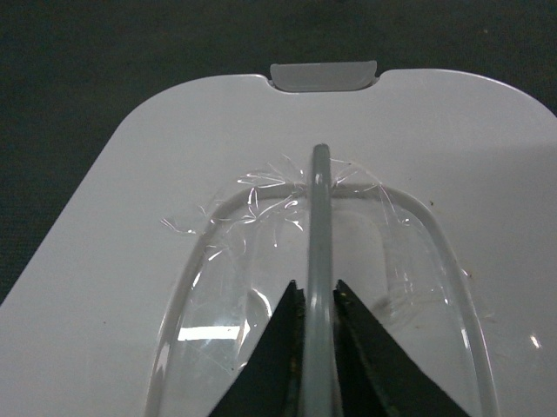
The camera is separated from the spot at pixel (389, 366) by 6.6 cm.
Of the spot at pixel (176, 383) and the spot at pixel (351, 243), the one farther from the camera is the spot at pixel (351, 243).
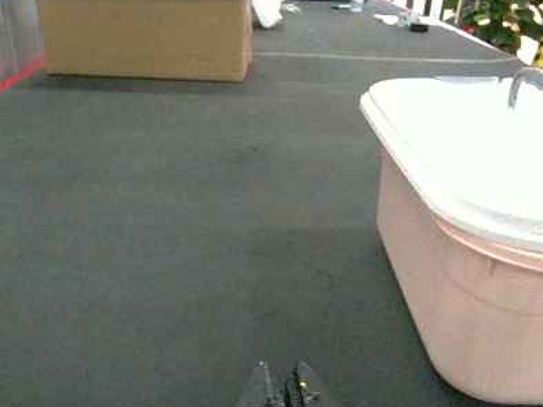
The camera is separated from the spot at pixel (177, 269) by 55.8 cm.
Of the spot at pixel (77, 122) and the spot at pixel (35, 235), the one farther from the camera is the spot at pixel (77, 122).
